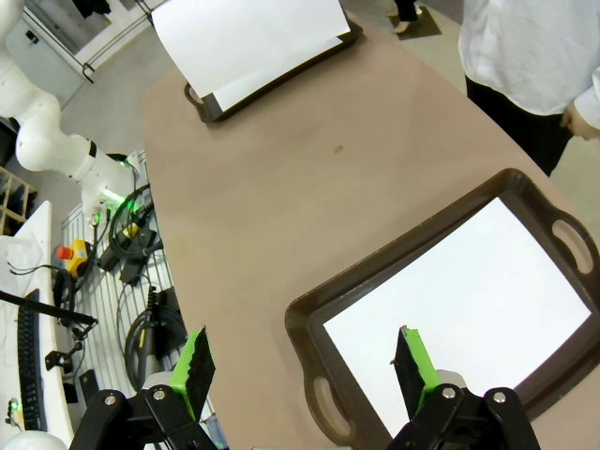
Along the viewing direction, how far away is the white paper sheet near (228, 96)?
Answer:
Somewhere near 69.5 cm.
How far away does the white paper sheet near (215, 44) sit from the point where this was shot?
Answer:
The depth is 50.5 cm.
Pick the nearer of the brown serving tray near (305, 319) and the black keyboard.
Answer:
The nearer one is the brown serving tray.
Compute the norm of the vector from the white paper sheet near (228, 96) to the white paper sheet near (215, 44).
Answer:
The distance is about 19.1 cm.
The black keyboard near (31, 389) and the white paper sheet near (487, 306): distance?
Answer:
That's roughly 111.4 cm.
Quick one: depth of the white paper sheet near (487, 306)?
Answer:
About 37.0 cm.
